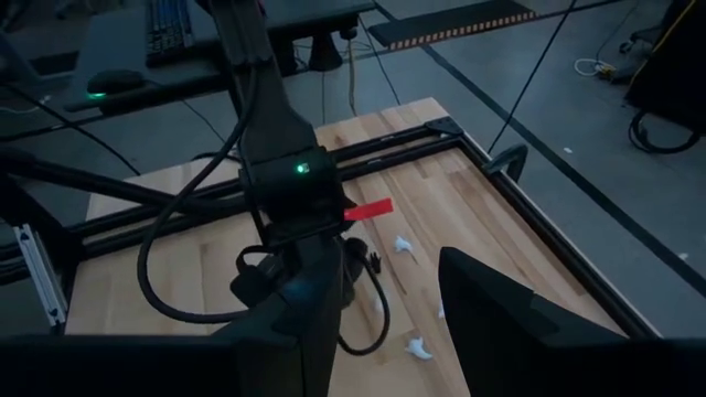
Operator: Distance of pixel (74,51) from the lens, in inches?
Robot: 122.1 inches
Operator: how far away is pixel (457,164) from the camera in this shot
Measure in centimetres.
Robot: 70.4 centimetres
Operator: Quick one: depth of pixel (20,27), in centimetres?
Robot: 349.8 centimetres
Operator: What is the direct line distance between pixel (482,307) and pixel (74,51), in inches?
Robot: 162.6 inches
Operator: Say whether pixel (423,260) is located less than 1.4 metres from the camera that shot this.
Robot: Yes
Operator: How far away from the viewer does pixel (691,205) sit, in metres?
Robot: 1.680 metres
